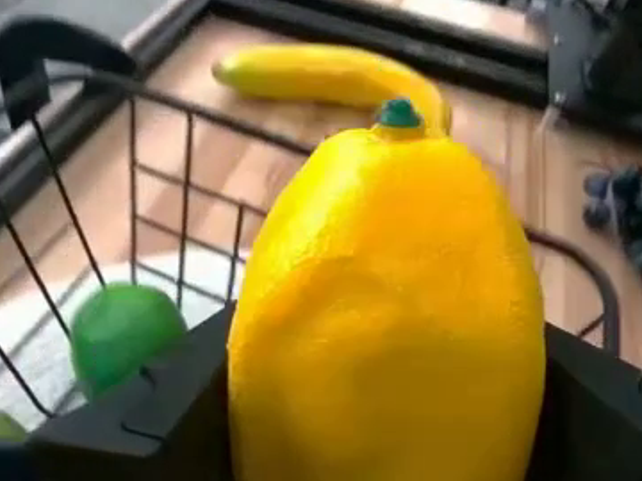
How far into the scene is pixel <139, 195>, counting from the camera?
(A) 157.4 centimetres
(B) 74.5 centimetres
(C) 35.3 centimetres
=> C
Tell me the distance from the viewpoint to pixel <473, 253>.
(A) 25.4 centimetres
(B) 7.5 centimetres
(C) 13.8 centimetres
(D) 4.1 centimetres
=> B
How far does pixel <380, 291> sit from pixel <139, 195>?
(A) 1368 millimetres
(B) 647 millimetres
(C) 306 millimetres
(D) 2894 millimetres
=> C
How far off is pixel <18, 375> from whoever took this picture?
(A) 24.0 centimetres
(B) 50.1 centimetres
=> A
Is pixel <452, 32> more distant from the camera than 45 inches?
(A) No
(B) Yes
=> A
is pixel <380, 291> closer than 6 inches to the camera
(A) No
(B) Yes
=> B
